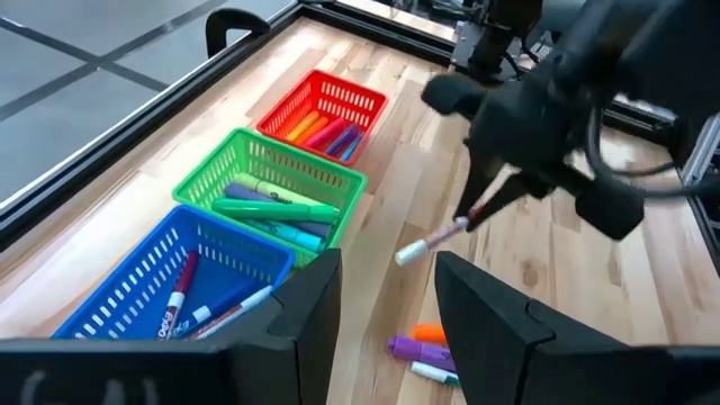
Operator: Which side of the green basket at pixel (249, 152) would you tap to send it away from the middle of the picture, left or right?
[A] right
[B] left
Robot: [A] right
Operator: Moving sideways, through which edge could the green basket at pixel (249, 152) leave the frame after the shorter trip: right or left?
[A] left
[B] right
Robot: [A] left
Operator: When adding a border on one side to centre the red marker at pixel (191, 264), which side gets the border, right or left?
[A] left
[B] right
Robot: [A] left
